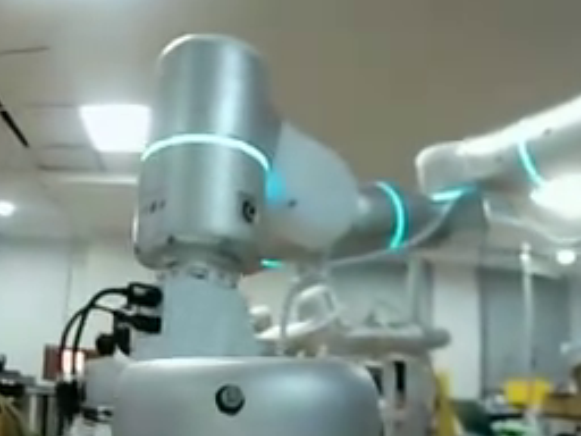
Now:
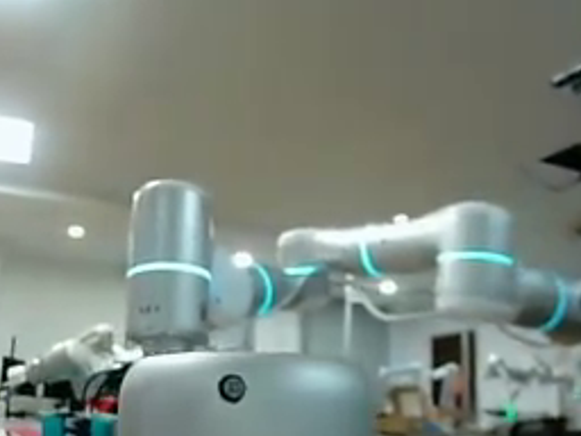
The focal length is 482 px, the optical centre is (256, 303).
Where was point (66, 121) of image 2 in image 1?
hidden
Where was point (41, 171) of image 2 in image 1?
hidden
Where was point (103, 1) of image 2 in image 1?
out of view
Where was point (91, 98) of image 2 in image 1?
hidden
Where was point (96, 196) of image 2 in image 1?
hidden
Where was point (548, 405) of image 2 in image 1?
out of view
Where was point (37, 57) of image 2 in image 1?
[152, 38]
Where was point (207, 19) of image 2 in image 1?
out of view
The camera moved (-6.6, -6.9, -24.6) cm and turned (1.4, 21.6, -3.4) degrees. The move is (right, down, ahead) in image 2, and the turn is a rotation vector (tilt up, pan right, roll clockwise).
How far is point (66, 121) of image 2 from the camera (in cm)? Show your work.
Same point in image 1: hidden, so can't triangulate
Depth by eye ~ 273.9 cm
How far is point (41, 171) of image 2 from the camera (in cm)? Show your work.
Same point in image 1: hidden, so can't triangulate
Depth by eye ~ 336.8 cm
